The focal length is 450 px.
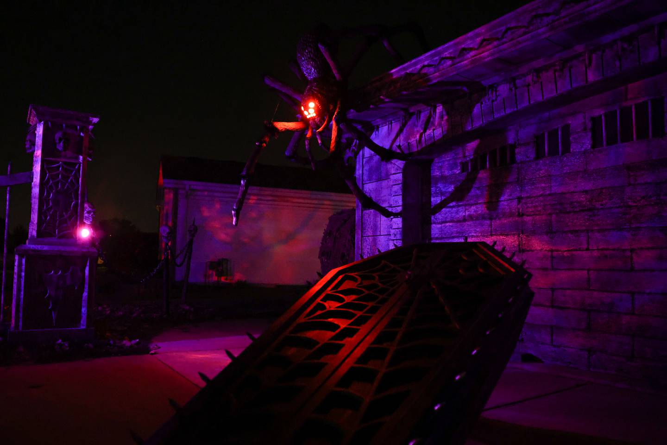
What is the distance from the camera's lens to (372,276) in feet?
11.0

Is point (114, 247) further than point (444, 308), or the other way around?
point (114, 247)

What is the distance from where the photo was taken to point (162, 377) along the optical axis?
477 cm

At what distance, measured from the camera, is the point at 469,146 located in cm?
648

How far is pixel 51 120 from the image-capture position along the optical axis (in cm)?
633

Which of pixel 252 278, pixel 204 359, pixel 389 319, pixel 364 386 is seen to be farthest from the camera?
pixel 252 278

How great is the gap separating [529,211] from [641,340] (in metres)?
1.85

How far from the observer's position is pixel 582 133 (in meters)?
5.09

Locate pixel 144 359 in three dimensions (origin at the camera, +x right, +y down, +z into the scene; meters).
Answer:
(-2.39, 1.74, 5.66)

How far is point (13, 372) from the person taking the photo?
4.85 m

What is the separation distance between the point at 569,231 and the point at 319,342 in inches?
153

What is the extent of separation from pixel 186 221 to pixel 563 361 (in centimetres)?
1609

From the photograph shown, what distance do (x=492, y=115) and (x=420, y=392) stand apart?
4.83 m

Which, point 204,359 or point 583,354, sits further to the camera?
point 204,359

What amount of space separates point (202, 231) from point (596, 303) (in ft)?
52.8

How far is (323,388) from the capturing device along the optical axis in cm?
207

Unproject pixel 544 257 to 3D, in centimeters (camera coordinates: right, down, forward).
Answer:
(254, 41, 536)

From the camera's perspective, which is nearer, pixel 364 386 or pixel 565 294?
pixel 364 386

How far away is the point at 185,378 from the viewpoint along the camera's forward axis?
472 centimetres

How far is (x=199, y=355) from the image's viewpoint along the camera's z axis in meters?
6.00

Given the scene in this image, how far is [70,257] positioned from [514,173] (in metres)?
6.13

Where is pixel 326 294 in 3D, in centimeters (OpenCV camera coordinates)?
(-5, 50, 309)

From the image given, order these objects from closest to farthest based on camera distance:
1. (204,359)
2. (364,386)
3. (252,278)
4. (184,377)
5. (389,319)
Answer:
(364,386) → (389,319) → (184,377) → (204,359) → (252,278)
